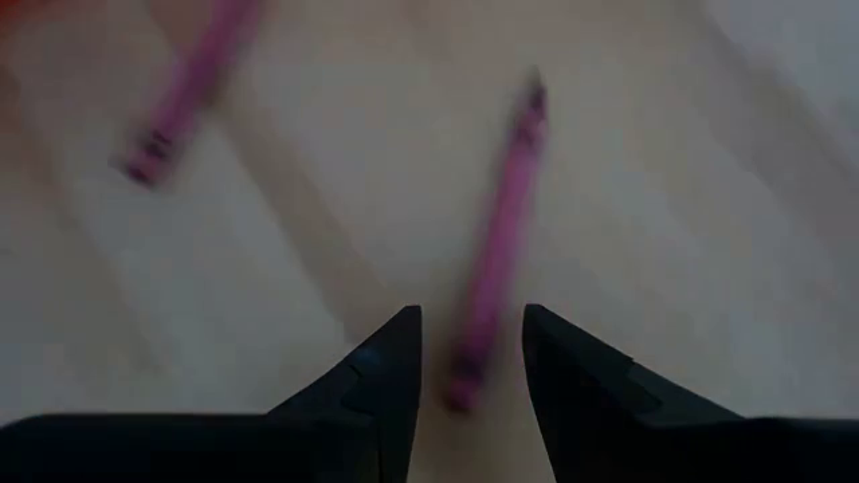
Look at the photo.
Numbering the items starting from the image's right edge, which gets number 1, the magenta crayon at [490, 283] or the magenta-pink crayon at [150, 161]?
The magenta crayon
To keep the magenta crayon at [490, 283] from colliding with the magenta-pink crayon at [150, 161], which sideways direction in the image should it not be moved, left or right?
Left
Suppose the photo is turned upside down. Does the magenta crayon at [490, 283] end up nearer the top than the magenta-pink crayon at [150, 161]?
Yes
